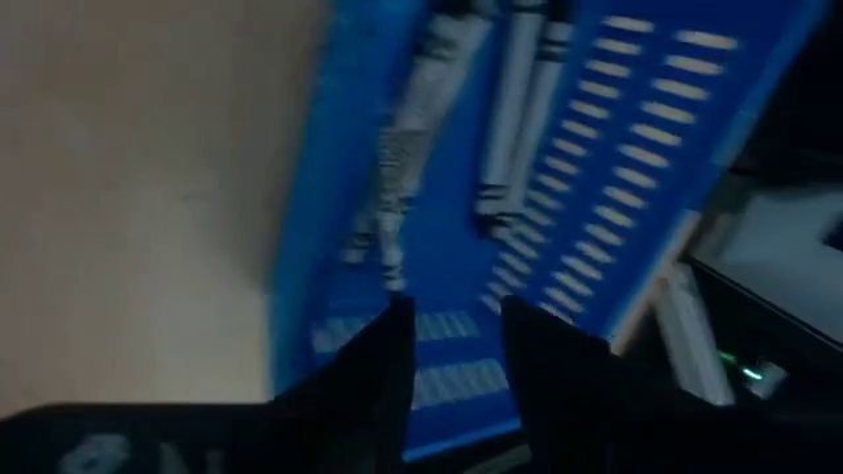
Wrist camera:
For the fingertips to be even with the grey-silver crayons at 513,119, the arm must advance 5 cm.
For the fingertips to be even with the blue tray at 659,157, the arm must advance 4 cm.
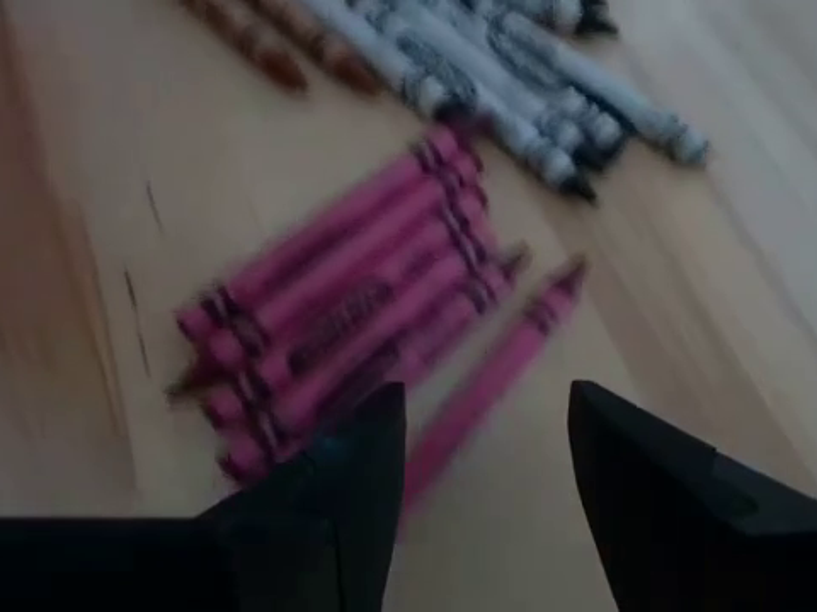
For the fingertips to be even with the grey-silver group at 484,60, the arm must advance 7 cm.
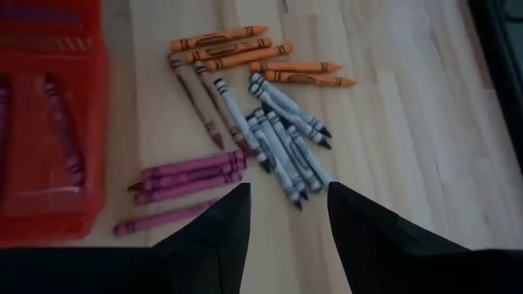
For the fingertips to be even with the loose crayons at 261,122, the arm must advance 13 cm.
